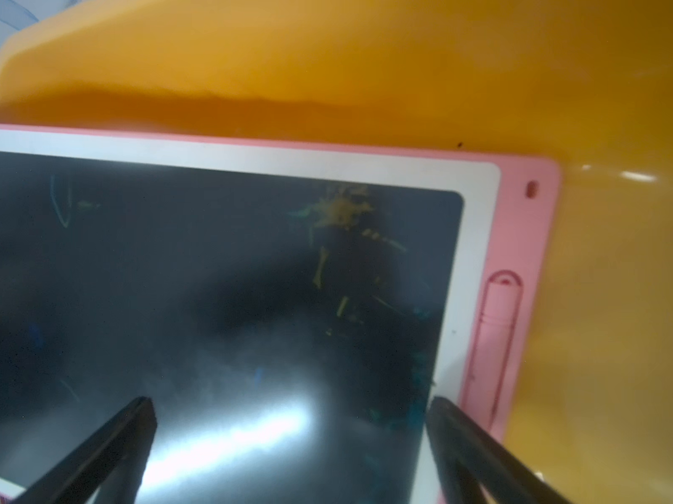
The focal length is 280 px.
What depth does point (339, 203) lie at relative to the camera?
0.091 meters

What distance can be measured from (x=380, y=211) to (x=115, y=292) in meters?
0.106

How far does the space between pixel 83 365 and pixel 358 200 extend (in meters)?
0.132

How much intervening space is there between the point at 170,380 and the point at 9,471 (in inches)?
4.50

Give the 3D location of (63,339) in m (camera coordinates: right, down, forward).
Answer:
(-0.120, 0.036, 0.108)

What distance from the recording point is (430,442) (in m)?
0.101

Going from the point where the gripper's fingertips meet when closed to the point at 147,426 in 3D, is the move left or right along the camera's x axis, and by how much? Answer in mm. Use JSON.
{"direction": "left", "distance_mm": 46}

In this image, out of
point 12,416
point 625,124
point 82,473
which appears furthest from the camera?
point 12,416

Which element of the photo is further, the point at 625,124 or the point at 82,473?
the point at 625,124

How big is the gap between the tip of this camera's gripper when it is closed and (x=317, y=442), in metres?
0.014

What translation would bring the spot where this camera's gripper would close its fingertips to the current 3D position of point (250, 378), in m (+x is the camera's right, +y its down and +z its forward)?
(-0.018, -0.008, 0.006)

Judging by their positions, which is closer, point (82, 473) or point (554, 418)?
point (82, 473)

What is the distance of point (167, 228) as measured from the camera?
98 millimetres

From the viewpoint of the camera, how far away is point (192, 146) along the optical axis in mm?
93

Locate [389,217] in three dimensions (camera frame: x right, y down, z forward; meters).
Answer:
(0.016, -0.010, 0.091)

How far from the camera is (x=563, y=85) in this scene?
0.092m

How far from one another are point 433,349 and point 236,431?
76mm

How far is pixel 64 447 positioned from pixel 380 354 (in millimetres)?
150

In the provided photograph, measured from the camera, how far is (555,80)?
0.092 metres

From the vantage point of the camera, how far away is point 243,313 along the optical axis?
0.322 ft

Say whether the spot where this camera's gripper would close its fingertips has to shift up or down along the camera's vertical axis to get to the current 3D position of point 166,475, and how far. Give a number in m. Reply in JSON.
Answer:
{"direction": "down", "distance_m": 0.035}

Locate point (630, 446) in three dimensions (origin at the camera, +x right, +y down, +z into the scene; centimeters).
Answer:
(8.2, 5.1, 9.3)

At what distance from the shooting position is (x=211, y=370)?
0.331 ft

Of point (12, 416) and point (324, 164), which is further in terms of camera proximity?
point (12, 416)

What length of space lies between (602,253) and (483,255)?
0.031m

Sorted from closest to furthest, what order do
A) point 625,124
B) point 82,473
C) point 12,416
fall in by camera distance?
1. point 82,473
2. point 625,124
3. point 12,416

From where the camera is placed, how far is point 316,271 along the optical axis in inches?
3.72
